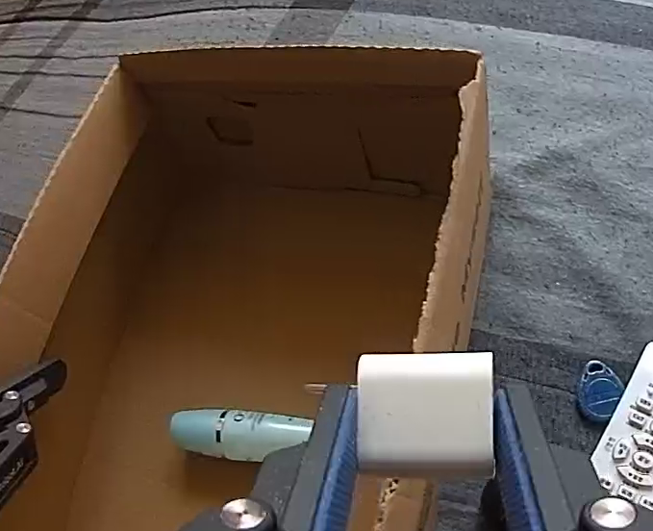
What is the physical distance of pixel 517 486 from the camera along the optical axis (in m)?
0.089

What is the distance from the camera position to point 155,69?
327mm

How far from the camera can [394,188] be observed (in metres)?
0.359

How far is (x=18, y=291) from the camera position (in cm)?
27.7

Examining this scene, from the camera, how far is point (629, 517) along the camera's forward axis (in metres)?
0.072

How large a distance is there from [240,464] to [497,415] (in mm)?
226

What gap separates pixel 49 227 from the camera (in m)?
0.292

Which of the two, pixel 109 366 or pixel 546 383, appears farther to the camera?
pixel 109 366

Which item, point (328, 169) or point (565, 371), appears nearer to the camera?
point (565, 371)

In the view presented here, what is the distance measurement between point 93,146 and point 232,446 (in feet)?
0.590

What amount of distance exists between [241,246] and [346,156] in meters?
0.089

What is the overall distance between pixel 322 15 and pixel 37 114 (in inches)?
11.44

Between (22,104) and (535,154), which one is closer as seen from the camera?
(535,154)

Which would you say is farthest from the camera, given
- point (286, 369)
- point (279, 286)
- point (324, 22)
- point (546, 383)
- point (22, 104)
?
point (22, 104)

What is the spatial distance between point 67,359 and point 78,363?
11 millimetres

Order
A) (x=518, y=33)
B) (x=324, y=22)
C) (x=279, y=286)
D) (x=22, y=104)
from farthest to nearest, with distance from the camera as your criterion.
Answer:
(x=22, y=104) > (x=324, y=22) > (x=518, y=33) > (x=279, y=286)

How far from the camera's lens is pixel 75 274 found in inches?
12.37

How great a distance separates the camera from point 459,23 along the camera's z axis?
42.9 cm

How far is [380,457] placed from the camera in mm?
117

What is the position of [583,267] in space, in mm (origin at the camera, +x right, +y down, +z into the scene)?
(142, 2, 308)

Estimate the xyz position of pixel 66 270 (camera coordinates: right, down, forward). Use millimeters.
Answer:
(-142, 4, 302)

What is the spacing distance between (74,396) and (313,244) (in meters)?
0.173

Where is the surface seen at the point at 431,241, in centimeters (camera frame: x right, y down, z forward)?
(6.1, -1.4, 34.4)
